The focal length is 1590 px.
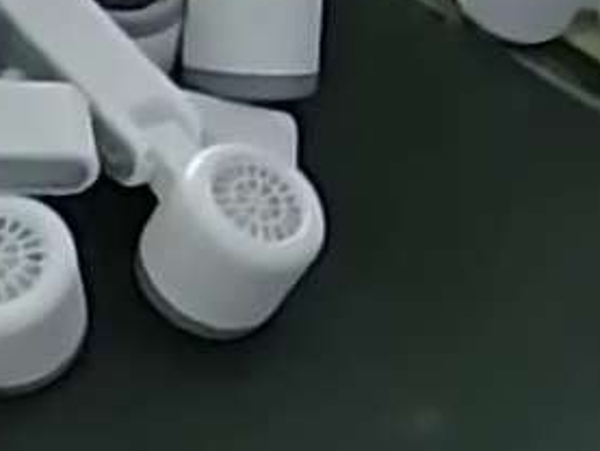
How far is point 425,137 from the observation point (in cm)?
73.4

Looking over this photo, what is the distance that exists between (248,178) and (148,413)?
0.315 ft

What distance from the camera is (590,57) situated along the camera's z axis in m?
0.742

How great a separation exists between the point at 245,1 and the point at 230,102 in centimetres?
4.4

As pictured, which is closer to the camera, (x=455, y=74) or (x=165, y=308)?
(x=165, y=308)

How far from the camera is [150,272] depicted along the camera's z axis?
59.7 cm

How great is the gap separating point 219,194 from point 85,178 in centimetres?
4.9

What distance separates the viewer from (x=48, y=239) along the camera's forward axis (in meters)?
0.556

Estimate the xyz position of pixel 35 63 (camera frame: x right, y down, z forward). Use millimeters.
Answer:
(-102, -63, 615)

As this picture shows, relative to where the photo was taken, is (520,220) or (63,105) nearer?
(63,105)

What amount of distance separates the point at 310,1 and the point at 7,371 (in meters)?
0.212

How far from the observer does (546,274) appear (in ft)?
2.210

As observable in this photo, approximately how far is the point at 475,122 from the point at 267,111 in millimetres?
108

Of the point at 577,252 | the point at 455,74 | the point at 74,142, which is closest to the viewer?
the point at 74,142

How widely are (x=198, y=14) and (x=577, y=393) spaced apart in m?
0.224

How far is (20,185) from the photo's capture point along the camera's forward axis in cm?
56.5

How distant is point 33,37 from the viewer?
611 millimetres

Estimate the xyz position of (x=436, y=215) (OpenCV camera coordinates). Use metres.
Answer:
(0.062, -0.004, 0.720)

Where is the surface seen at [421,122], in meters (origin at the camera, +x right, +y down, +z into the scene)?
(0.057, -0.048, 0.738)

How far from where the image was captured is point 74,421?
1.976ft

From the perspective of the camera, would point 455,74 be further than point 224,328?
Yes

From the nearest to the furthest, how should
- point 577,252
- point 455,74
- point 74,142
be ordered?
1. point 74,142
2. point 577,252
3. point 455,74

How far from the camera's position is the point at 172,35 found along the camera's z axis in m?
0.678
